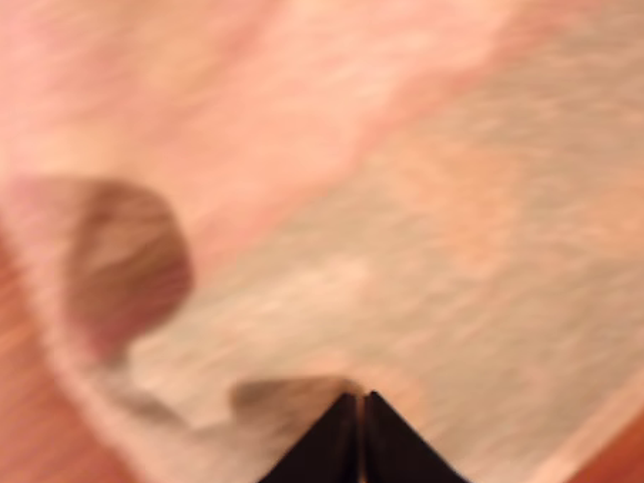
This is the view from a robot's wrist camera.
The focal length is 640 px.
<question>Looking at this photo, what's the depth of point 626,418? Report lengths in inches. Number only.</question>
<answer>6.8</answer>
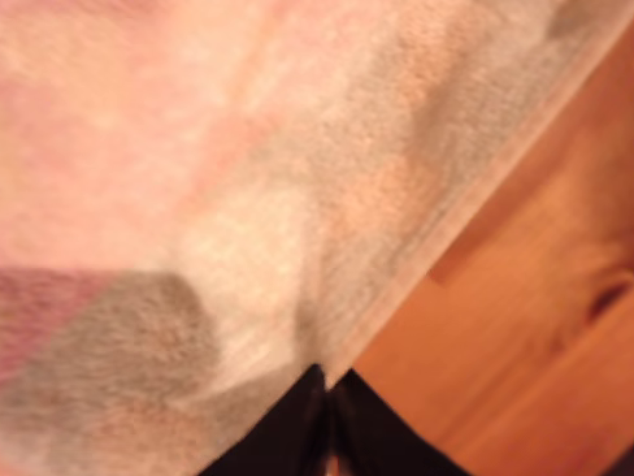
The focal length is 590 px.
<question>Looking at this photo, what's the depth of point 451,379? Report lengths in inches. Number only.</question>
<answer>7.6</answer>
